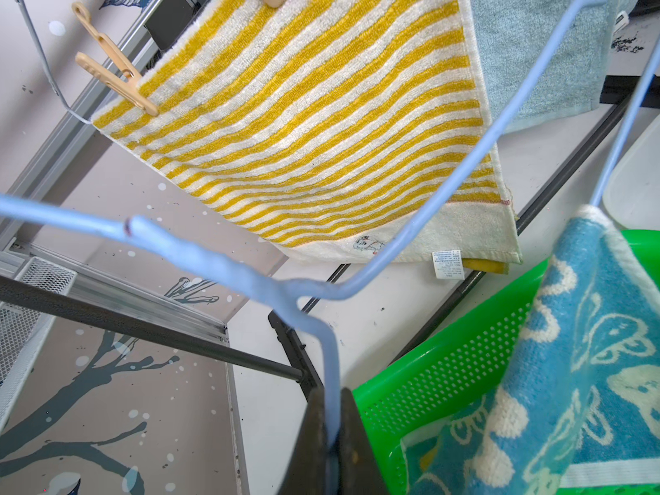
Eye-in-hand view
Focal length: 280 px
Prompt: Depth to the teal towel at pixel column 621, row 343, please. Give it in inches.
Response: ~7.1in

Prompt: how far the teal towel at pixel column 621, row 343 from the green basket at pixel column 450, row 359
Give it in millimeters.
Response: ~126mm

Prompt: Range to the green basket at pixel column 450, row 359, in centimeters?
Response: ~27.5cm

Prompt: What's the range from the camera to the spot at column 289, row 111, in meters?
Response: ~0.214m

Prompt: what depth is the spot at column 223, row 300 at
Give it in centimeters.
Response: ~69.4cm

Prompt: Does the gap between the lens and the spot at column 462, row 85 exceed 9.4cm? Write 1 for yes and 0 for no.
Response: 1

